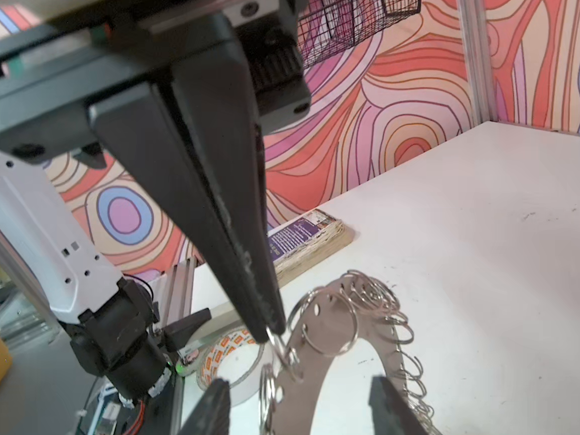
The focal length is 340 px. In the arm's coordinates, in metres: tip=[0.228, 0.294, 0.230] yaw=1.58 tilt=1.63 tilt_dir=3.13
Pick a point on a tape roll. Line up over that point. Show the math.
Tape roll: at (245, 387)
Going straight down, the gripper lands: below the picture
Offset right in the picture ≈ -0.135 m
Offset up in the picture ≈ 0.209 m
Picture right, in the arm's axes = (cos(yaw), sin(yaw)) = (cos(1.58), sin(1.58)) = (-0.009, 1.000)
Picture up, in the arm's axes = (-sin(yaw), cos(yaw)) = (-1.000, -0.009)
Move = offset right × picture right + offset up × picture up = -0.135 × (-0.009, 1.000) + 0.209 × (-1.000, -0.009) = (-0.208, -0.137) m
New position = tip + move = (0.228, 0.294) + (-0.208, -0.137) = (0.020, 0.157) m
Length of the move = √((-0.208)² + (-0.137)²) = 0.249 m
Lined up already (within 0.02 m)? 0.249 ≥ 0.02, so no
